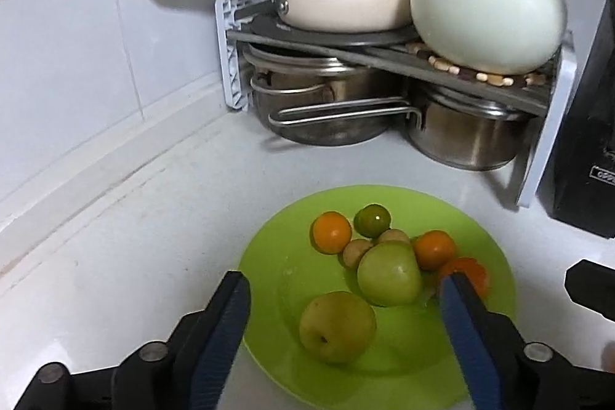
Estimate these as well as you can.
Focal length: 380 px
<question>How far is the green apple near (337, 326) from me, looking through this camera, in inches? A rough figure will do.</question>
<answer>The camera is 9 in from the green apple near (337, 326).</answer>
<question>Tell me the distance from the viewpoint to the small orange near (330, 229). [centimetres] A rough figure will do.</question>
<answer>Estimated at 30 cm.</answer>
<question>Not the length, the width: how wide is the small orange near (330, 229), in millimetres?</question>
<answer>Best guess: 32 mm.</answer>
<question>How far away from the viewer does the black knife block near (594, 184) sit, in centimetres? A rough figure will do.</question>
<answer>It's roughly 32 cm from the lens.</answer>
